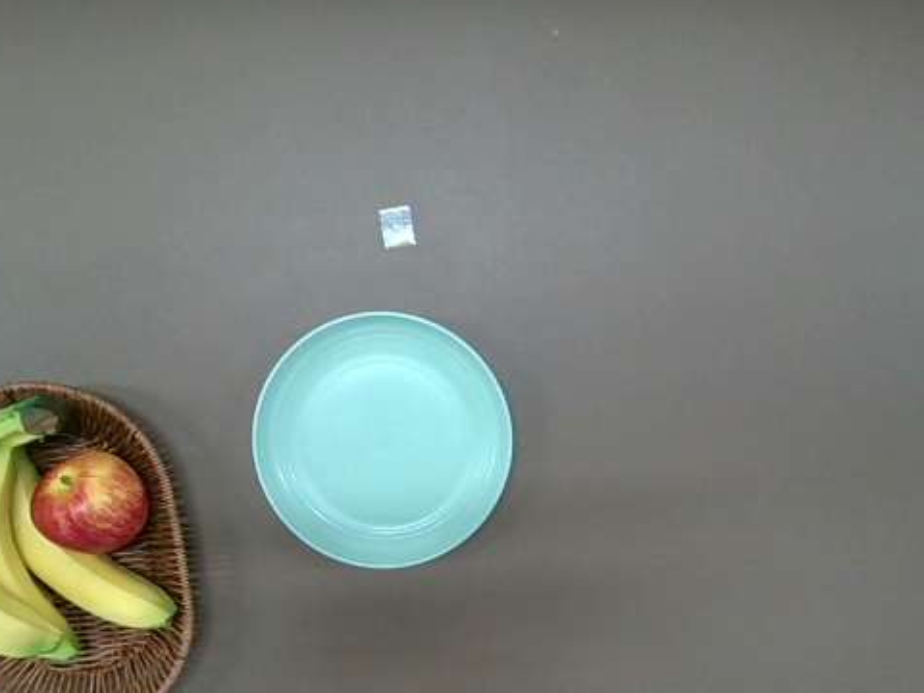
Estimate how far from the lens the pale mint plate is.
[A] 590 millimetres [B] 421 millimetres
[A] 590 millimetres
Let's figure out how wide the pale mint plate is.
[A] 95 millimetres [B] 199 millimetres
[B] 199 millimetres
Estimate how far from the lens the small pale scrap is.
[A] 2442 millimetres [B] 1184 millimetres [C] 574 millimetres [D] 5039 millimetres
[C] 574 millimetres
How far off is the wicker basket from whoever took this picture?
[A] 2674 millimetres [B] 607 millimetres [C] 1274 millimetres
[B] 607 millimetres
